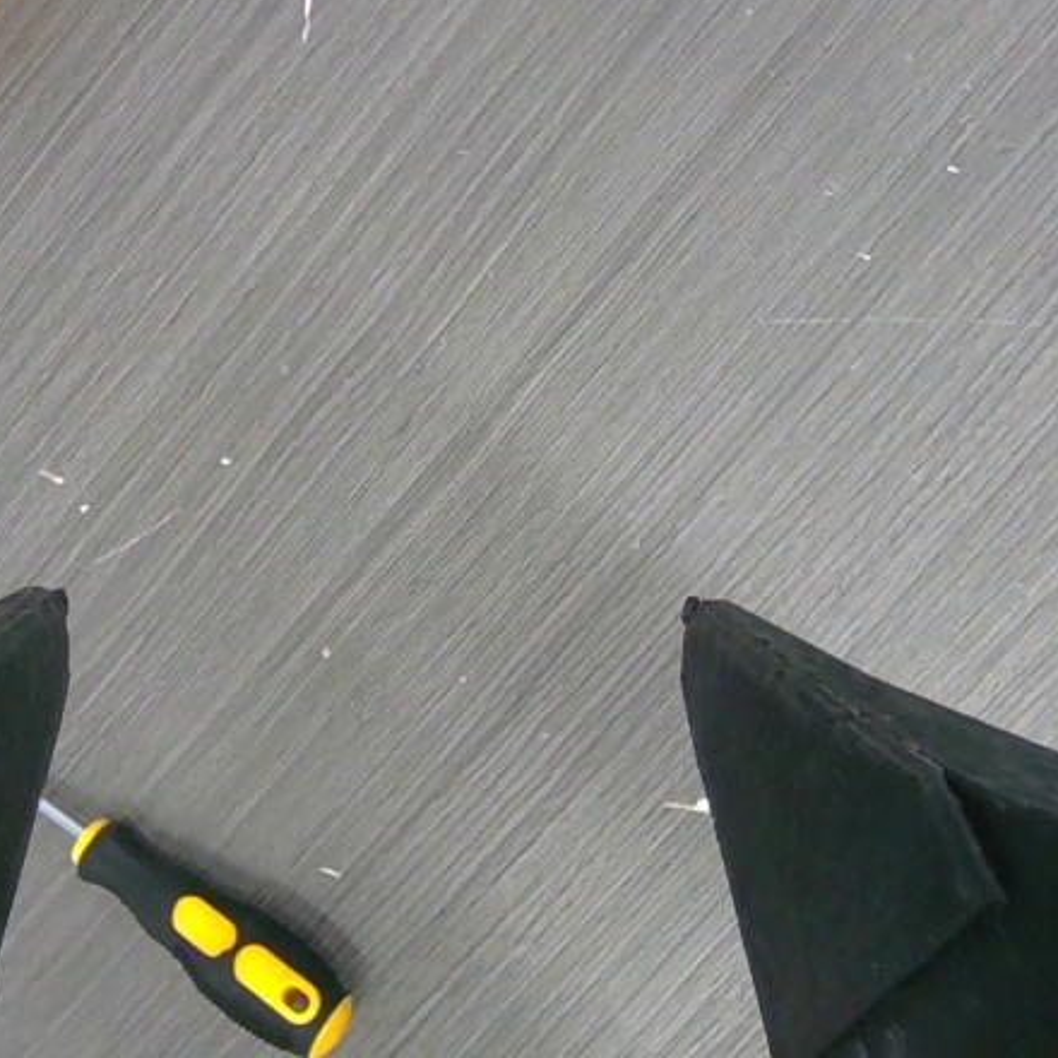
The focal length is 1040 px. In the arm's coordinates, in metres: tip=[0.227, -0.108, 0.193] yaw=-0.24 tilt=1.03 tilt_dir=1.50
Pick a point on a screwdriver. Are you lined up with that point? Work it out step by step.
Screwdriver: pixel (251, 963)
Where the gripper would land, going straight down: (541, 618)
Error right in the image ~ -0.084 m
Error up in the image ~ -0.101 m
Image right, in the arm's axes = (cos(yaw), sin(yaw)) = (cos(-0.24), sin(-0.24)) = (0.971, -0.238)
Image up, in the arm's axes = (-sin(yaw), cos(yaw)) = (0.238, 0.971)
Move = error right * image right + error up * image up = -0.084 * (0.971, -0.238) + (-0.101) * (0.238, 0.971) = (-0.106, -0.078) m
Target = tip + move = (0.227, -0.108) + (-0.106, -0.078) = (0.121, -0.186) m
Distance to move = sqrt((-0.106)**2 + (-0.078)**2) = 0.132 m
Lined up (within 0.02 m)? 0.132 >= 0.02, so no
